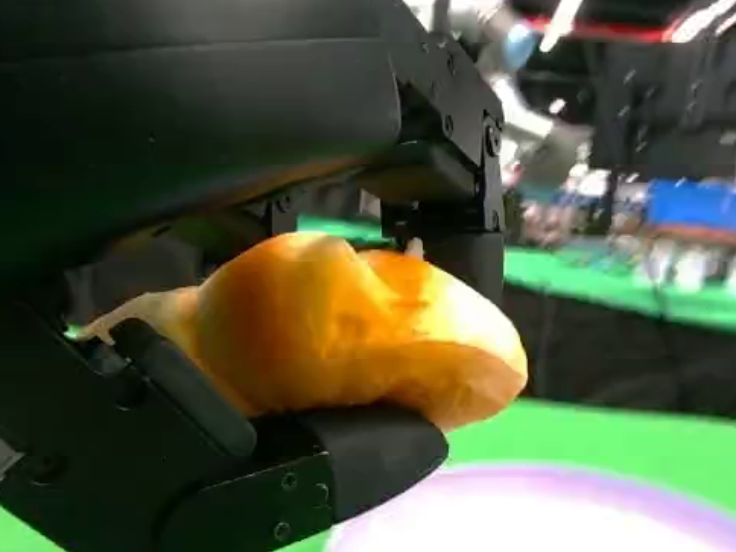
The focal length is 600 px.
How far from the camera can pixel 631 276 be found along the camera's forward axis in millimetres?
943

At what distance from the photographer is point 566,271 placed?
3.262 feet

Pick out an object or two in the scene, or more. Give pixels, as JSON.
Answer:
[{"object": "bread", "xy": [338, 326]}]

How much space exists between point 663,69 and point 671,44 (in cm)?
8.5

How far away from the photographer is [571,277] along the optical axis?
3.048 ft

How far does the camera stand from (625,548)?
0.265 metres

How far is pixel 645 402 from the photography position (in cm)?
89.7

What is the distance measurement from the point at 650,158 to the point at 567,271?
1.533m

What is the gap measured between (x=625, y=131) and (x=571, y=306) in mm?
1671

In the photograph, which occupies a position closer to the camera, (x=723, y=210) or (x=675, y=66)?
(x=723, y=210)

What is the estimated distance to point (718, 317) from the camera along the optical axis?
0.853 meters

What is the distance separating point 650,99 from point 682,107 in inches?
5.09

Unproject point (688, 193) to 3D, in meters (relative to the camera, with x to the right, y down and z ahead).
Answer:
(0.540, -0.140, 0.980)

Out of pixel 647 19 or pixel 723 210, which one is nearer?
pixel 723 210

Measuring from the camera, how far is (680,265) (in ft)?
3.018

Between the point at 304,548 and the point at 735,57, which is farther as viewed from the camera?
the point at 735,57

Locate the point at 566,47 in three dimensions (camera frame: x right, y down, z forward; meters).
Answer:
(1.912, -2.206, 5.761)

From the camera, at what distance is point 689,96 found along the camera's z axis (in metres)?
2.113
